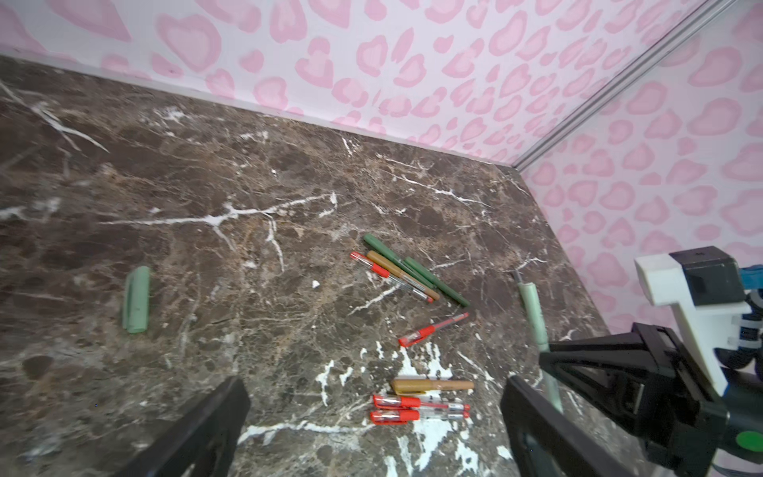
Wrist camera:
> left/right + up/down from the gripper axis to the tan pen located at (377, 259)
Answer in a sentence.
Move 0.007 metres to the right and 0.123 metres down.
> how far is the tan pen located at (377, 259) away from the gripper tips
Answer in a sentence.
The gap is 0.311 metres.
